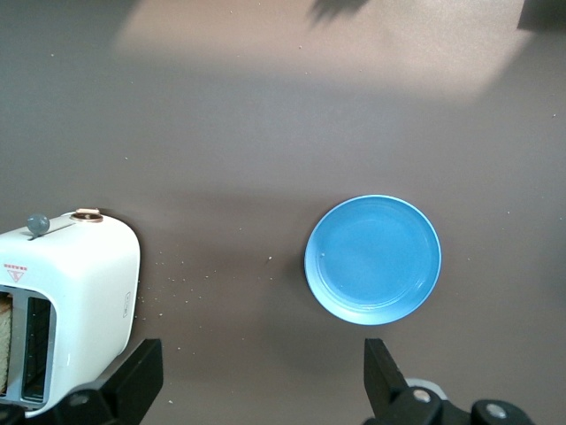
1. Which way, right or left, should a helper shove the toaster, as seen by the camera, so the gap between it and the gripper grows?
left
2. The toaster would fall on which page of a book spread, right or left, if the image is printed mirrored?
right
